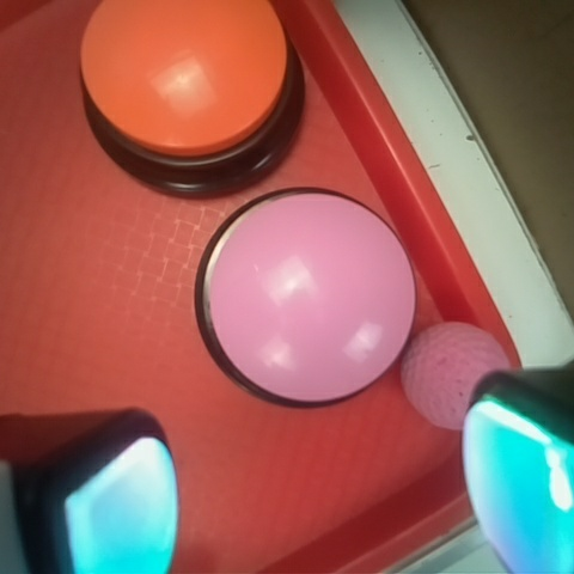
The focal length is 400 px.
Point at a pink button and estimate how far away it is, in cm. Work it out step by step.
Position in the image: (307, 297)
Edge pixels: (309, 190), (309, 403)
Size in the image = 403 - 190 = 213 px
Actual size: about 7.3 cm
Distance = focal length * actual size / size in the image = 400 * 7.3 / 213 = 13.7 cm
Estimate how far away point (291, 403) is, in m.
0.139
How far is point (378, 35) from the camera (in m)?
0.178
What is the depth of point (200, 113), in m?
0.133
